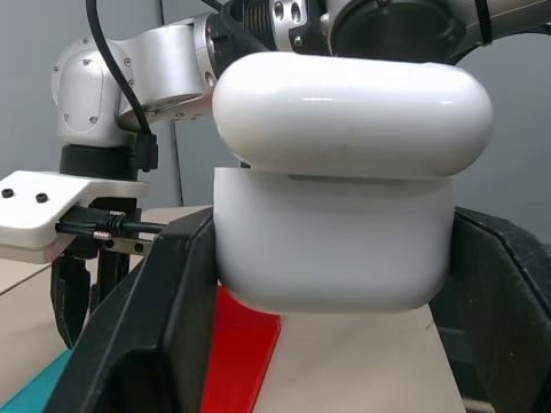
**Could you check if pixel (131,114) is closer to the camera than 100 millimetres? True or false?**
false

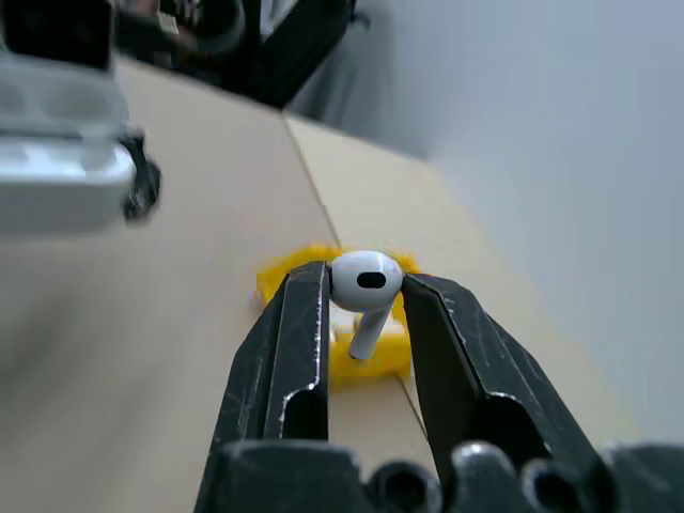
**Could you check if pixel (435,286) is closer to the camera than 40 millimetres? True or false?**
false

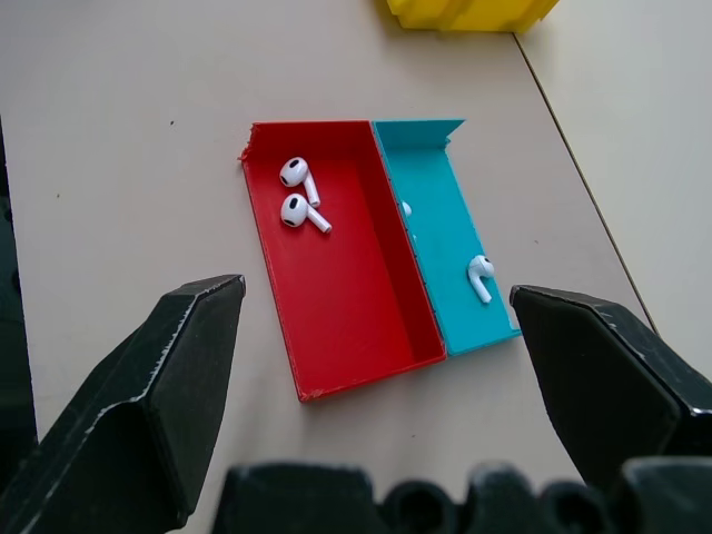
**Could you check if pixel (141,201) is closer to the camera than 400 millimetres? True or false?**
true

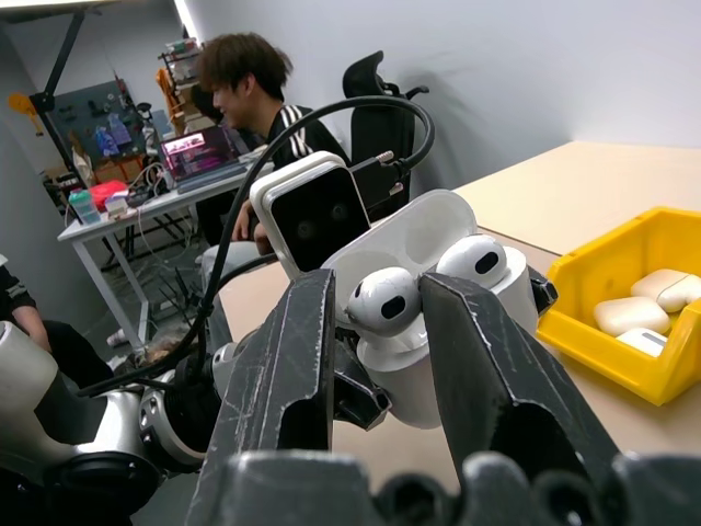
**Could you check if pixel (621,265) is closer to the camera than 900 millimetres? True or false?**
true

